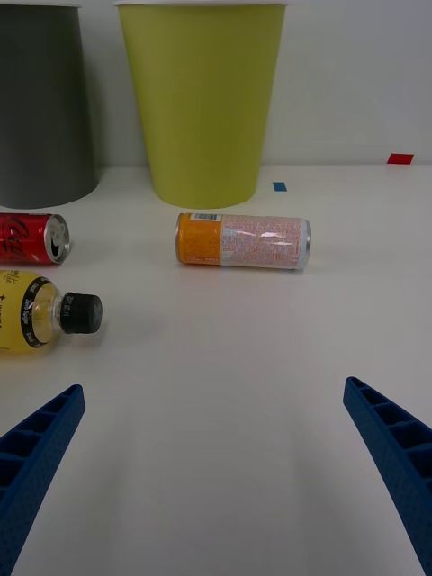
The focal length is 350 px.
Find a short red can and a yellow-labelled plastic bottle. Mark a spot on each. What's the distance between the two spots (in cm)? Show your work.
Short red can: at (18, 238), depth ~ 35.5 cm
Yellow-labelled plastic bottle: at (29, 310), depth ~ 25.2 cm
Gap across the image ~ 9.3 cm
Depth gap = 35.5 - 25.2 = 10.3 cm
Distance = sqrt(gap across the image**2 + depth gap**2) = sqrt(9.3**2 + 10.3**2) = 13.9 cm
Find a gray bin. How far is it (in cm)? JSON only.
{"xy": [45, 135], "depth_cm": 45.6}
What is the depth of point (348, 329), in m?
0.307
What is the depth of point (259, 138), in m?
0.484
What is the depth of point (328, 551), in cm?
17.9
